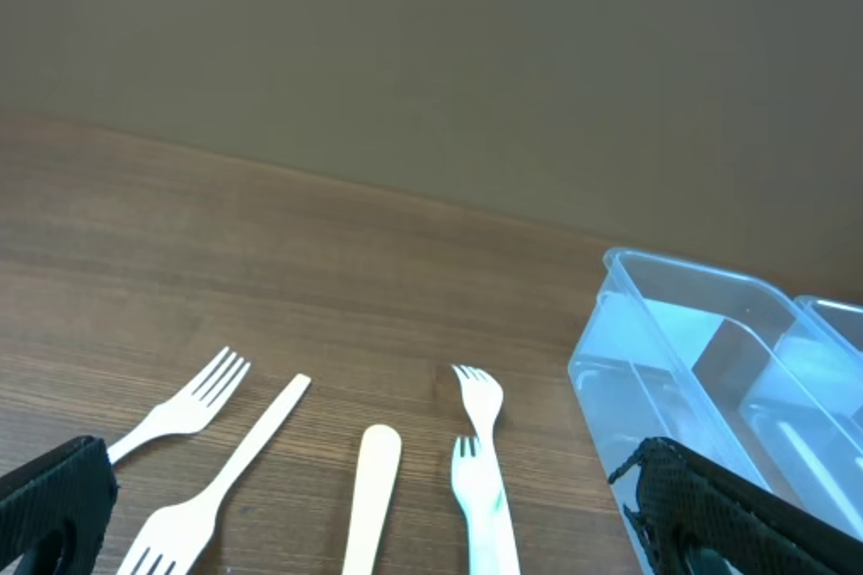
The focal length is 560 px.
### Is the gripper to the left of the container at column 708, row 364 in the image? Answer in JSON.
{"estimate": true}

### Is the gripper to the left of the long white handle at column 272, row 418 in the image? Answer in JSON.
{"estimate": false}

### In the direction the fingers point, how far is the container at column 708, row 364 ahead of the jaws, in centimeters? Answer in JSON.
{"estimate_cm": 27.1}

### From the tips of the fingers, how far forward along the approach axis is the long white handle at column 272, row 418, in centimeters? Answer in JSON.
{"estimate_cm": 17.3}

